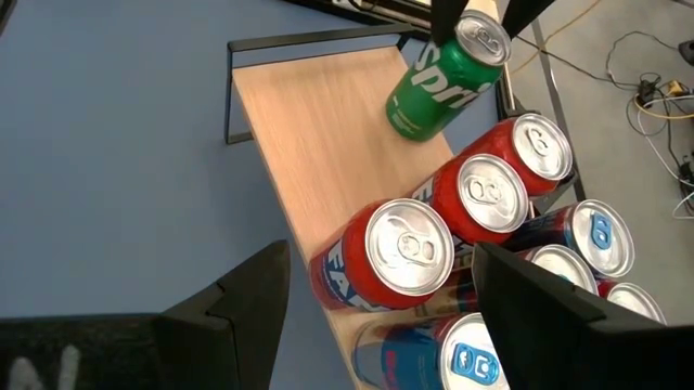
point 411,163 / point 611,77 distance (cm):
283
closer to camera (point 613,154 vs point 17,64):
point 17,64
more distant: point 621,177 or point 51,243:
point 621,177
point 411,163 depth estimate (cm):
36
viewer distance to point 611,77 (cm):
242
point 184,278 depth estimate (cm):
39
